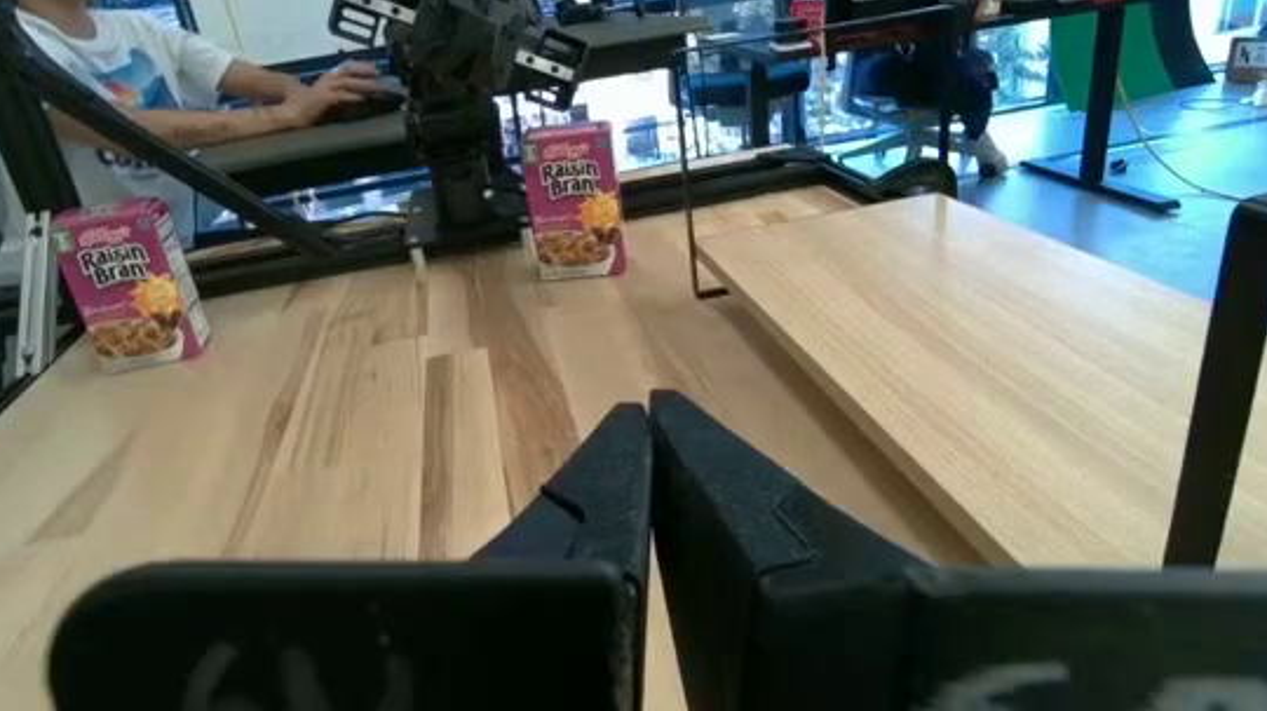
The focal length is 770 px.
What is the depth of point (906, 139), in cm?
333.3
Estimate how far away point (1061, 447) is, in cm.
29.4
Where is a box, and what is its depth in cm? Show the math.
Pixel: (123, 263)
Endpoints: (103, 208), (157, 361)
Span in the image = √((157 − 103)² + (361 − 208)²) = 162 px
Real span ≈ 12.3 cm
Distance = focal length × real span ÷ span in the image = 770 × 12.3 ÷ 162 = 58.5 cm
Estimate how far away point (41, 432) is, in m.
0.517
